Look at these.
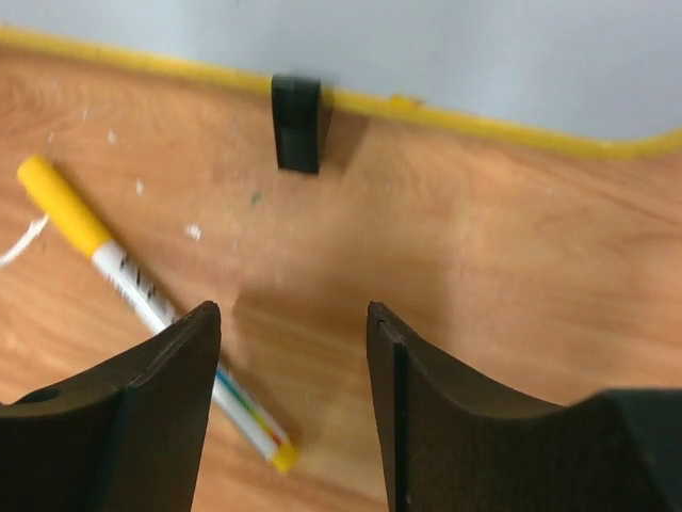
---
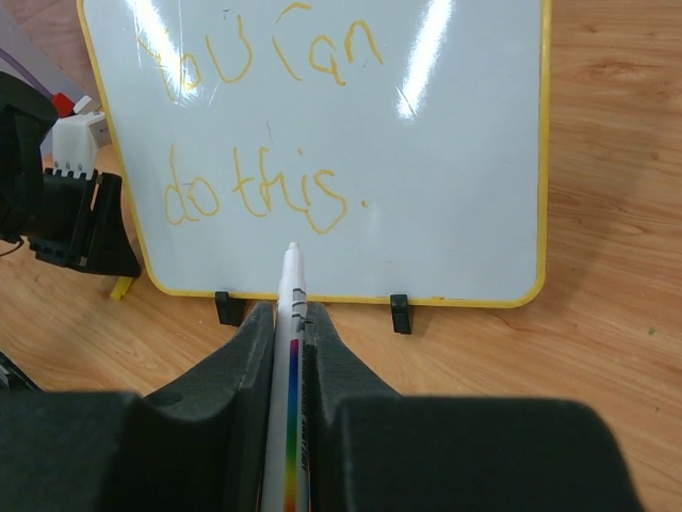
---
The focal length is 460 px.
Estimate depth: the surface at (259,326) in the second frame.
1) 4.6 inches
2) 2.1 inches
1)
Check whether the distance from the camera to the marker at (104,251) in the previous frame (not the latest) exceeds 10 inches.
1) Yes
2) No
2)
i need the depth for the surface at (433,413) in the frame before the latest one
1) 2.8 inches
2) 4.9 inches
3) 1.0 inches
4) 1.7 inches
1)
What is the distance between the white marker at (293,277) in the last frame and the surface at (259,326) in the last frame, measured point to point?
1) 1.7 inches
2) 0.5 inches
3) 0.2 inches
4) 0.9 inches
1)
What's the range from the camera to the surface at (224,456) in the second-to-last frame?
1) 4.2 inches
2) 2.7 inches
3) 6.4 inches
3)
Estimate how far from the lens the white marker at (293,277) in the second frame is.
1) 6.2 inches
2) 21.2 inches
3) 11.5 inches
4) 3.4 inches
1)
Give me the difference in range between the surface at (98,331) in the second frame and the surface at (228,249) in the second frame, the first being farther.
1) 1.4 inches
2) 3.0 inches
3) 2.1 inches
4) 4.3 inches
2)
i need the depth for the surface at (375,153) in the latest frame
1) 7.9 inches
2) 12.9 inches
2)
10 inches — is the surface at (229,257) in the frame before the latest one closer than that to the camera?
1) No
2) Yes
2)
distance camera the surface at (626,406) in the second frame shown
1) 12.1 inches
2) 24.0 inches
1)
